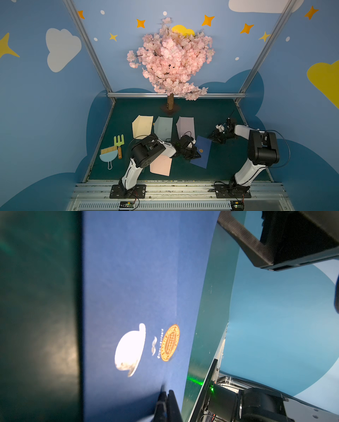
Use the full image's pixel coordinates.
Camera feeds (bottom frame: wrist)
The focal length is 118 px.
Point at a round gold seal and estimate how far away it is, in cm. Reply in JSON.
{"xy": [170, 342], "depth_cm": 8.3}
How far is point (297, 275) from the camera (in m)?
0.319
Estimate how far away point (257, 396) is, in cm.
26.0
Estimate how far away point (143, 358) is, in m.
0.062
